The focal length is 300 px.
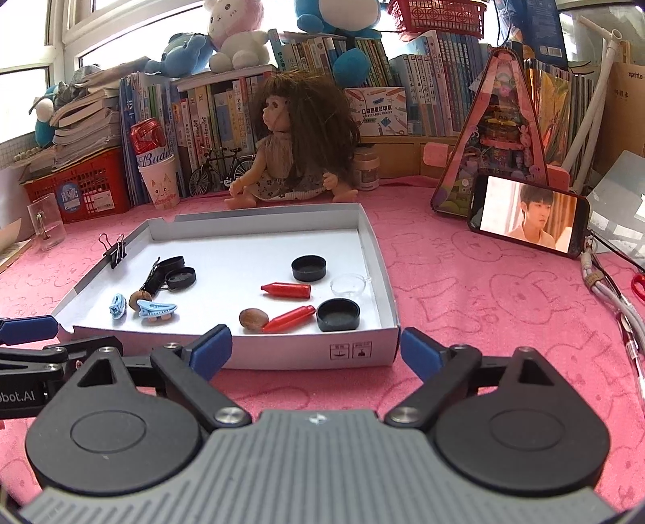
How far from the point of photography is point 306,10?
0.450m

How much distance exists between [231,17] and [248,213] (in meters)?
0.491

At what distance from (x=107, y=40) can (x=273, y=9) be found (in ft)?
1.788

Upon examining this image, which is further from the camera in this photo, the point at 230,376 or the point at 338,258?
the point at 338,258

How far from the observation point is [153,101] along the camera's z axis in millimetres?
502

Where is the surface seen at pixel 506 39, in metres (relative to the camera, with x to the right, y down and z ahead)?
(0.416, -0.480, 0.431)

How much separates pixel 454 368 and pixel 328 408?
113mm

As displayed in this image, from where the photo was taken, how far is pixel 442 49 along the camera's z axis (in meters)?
0.458

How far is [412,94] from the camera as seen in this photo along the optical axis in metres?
0.498

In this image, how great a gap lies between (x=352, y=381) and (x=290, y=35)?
24.43 inches

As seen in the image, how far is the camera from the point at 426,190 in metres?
0.510

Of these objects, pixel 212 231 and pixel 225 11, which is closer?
pixel 212 231

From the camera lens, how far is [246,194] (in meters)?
0.477

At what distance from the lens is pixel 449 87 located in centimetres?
49.6

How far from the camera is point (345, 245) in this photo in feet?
1.115

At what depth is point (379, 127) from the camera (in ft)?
1.718

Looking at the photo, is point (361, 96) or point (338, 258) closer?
point (338, 258)

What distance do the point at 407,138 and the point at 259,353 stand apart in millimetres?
488

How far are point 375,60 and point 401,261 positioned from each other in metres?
0.445

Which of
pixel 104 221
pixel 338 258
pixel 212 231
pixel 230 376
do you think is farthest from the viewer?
pixel 104 221

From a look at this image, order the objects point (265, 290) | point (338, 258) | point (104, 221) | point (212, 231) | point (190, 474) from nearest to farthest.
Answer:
point (190, 474) < point (265, 290) < point (338, 258) < point (212, 231) < point (104, 221)

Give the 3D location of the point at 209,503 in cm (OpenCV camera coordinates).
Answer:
(-1.7, 3.8, 3.2)

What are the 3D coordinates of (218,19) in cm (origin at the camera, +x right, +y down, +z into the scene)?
(-22.6, -53.7, 49.2)
